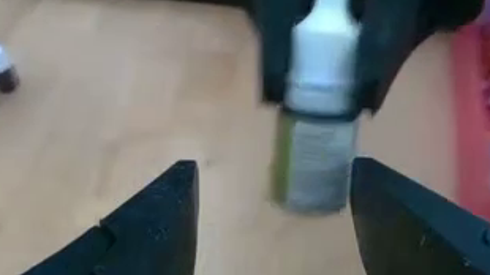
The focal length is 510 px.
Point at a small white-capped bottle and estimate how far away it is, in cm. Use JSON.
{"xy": [316, 128], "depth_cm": 10.6}
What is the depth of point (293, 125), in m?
0.107
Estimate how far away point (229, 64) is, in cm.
45.4
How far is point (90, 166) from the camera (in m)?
0.377
